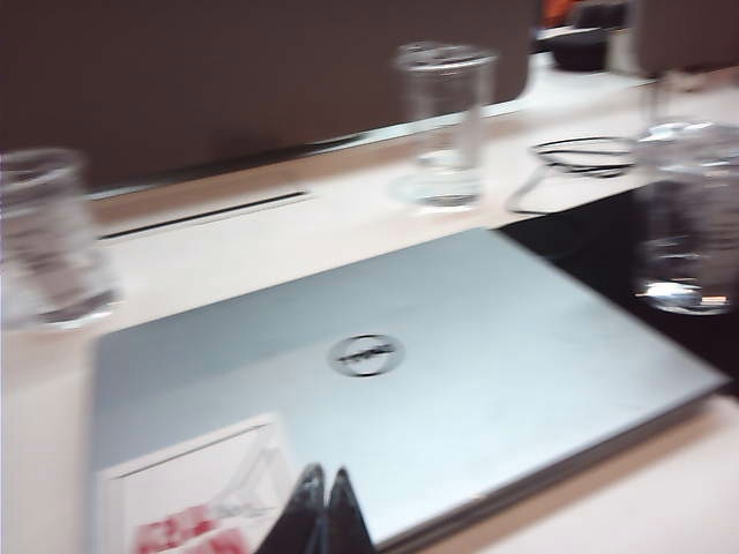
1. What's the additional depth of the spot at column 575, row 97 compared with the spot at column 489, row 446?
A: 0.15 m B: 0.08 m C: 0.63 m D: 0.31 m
C
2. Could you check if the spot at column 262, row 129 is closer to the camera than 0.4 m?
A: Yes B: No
B
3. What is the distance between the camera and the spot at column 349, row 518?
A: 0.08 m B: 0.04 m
A
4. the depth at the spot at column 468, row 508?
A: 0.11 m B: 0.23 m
B
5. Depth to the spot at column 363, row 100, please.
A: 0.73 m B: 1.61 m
A
